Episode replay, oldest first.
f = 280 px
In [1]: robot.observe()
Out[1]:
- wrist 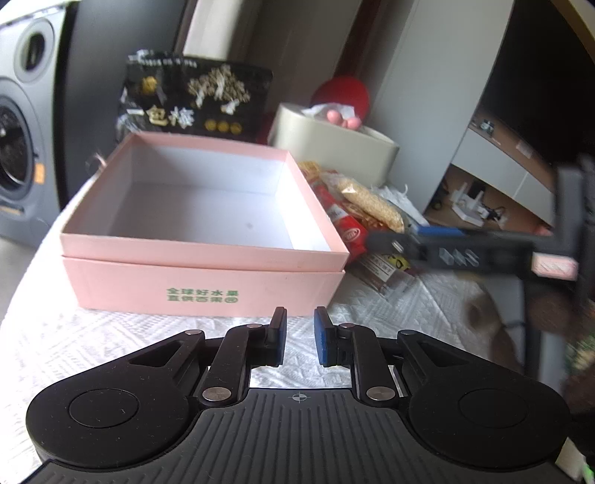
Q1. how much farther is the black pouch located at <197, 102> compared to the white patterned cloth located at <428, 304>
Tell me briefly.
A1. Around 0.08 m, I think.

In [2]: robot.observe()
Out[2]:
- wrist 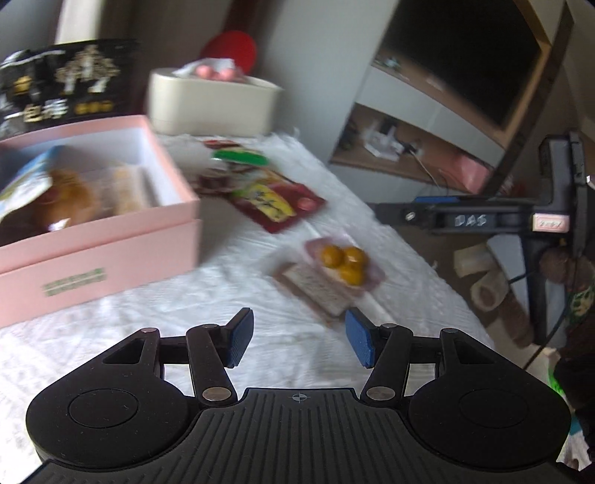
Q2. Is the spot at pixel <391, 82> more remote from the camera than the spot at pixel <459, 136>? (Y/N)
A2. N

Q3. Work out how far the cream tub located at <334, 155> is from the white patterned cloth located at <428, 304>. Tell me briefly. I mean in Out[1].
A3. approx 0.29 m

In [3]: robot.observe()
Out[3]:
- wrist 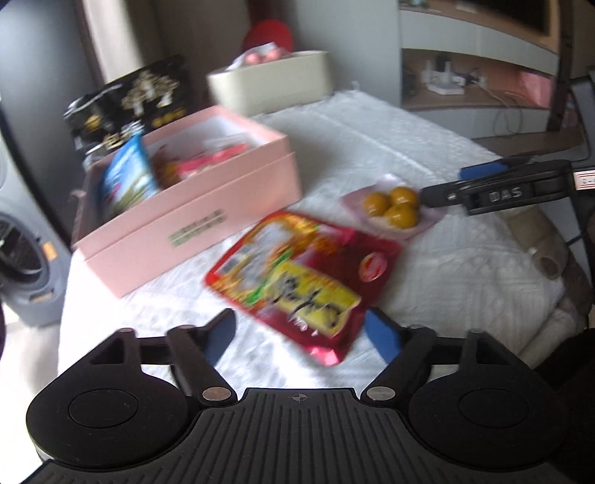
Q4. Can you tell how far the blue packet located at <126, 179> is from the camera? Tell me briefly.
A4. Approximately 0.24 m.

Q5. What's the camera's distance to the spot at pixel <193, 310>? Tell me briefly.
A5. Somewhere near 0.19 m.

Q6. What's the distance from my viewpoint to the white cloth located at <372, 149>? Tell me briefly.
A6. About 0.33 m.

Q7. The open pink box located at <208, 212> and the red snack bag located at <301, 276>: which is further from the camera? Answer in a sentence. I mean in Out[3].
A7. The open pink box is the more distant one.

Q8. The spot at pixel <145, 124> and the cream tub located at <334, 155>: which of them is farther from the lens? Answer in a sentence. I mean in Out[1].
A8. The cream tub located at <334, 155>, it's more distant.

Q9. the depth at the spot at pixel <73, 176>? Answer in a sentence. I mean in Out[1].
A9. The spot at pixel <73, 176> sits about 0.58 m away.

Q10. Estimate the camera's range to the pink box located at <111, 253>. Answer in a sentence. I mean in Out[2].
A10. I'd say 0.15 m.

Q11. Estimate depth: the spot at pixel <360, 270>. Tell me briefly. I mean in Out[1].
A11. Around 0.29 m.

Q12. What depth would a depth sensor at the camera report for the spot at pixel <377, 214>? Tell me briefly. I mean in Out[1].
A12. Roughly 0.34 m.

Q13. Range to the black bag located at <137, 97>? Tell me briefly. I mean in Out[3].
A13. Estimated at 0.36 m.

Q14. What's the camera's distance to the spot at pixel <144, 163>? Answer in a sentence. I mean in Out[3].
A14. It's roughly 0.24 m from the lens.

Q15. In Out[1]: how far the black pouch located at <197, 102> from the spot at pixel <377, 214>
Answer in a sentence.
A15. I'd say 0.31 m.

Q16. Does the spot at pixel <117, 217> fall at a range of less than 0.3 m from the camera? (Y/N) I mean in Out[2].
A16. Y

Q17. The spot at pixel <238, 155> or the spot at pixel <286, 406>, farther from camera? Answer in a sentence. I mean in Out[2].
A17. The spot at pixel <238, 155> sits farther back.

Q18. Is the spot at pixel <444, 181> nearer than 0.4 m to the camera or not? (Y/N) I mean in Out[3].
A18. Y

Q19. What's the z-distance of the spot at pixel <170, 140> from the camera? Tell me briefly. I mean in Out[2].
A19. Somewhere near 0.37 m.

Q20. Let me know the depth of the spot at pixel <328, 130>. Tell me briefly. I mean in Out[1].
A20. About 0.42 m from the camera.

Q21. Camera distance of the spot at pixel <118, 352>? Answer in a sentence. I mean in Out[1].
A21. Its depth is about 0.15 m.

